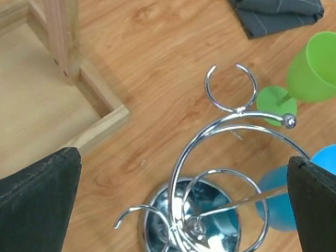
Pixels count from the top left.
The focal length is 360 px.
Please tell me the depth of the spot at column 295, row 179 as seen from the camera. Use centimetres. 13.6 centimetres
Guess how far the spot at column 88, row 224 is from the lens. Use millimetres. 491 millimetres
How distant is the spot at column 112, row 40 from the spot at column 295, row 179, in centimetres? 49.4 centimetres
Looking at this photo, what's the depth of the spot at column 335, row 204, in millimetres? 100 millimetres
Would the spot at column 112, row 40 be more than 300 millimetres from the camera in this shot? Yes
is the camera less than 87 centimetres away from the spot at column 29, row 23 Yes
